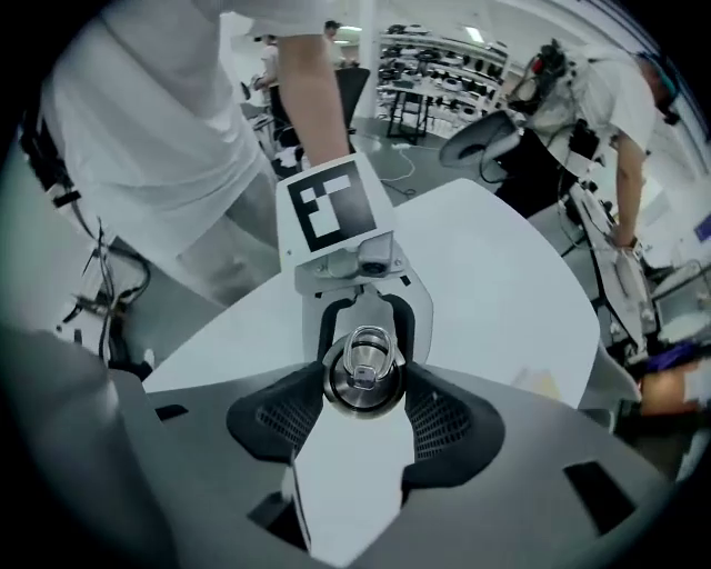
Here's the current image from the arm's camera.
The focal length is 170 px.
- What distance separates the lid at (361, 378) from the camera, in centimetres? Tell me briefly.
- The lid at (361, 378) sits 8.9 centimetres from the camera.
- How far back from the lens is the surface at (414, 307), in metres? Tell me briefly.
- The distance between the lens and the surface at (414, 307) is 0.137 metres.
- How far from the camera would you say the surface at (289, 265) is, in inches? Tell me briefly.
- In camera coordinates, the surface at (289, 265) has a depth of 4.4 inches.
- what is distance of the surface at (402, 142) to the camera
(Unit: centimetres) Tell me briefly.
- Relative to the camera, the surface at (402, 142) sits at a depth of 189.4 centimetres.
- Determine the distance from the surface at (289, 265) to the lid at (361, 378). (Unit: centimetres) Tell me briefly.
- A string stretched from the surface at (289, 265) to the lid at (361, 378) would measure 8.7 centimetres.
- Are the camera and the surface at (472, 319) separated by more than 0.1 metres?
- Yes
